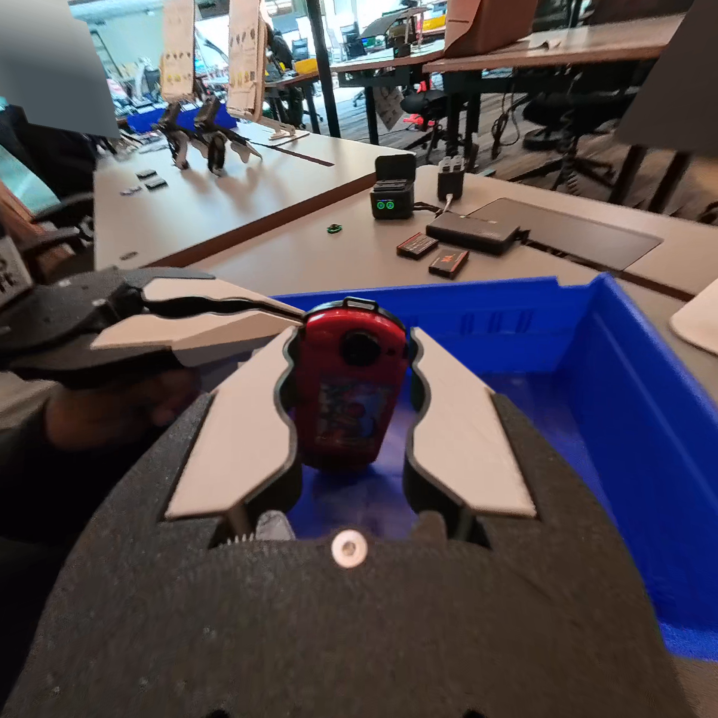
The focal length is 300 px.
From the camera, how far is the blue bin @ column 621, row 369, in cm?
About 20.2 cm.
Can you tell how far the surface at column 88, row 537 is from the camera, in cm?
About 5.9 cm.
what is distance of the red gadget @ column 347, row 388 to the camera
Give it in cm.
About 17.2 cm.
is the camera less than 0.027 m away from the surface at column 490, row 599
No.
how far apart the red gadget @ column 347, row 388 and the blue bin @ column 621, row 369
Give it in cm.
About 18.5 cm.
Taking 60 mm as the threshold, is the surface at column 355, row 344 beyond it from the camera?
Yes.
